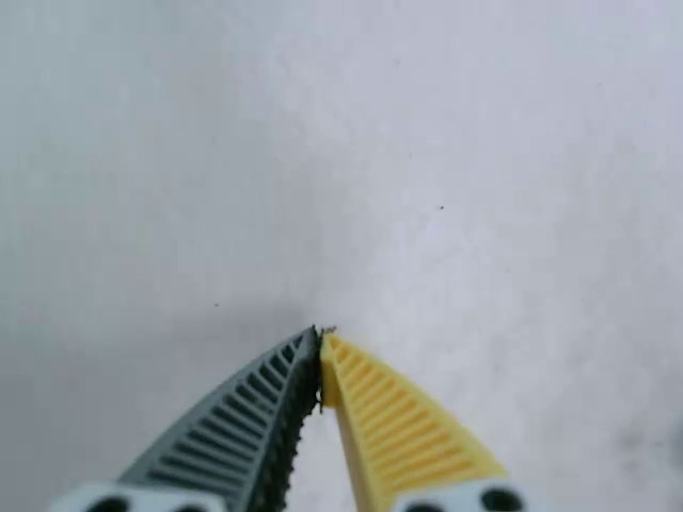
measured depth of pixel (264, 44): 5.8 inches.
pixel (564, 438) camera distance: 5.6 inches.
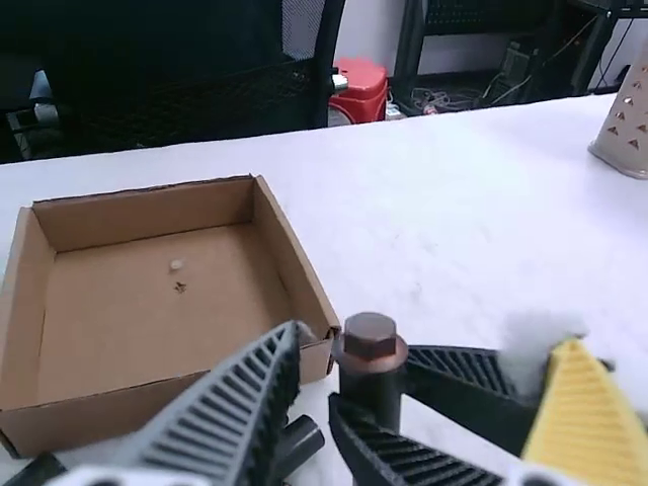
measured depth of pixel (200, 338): 10.7 inches.
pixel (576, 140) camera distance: 18.2 inches.
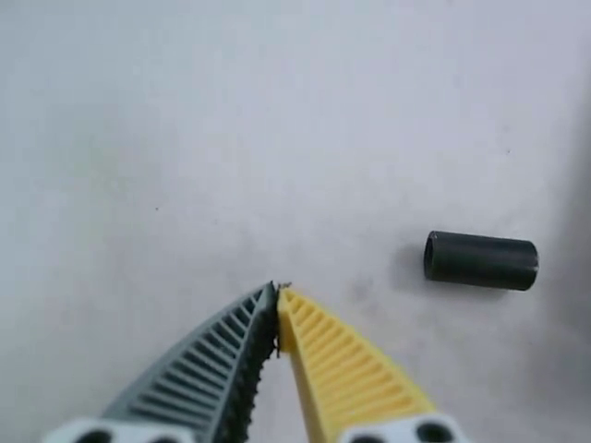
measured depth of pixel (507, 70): 7.2 inches.
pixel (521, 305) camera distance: 5.9 inches.
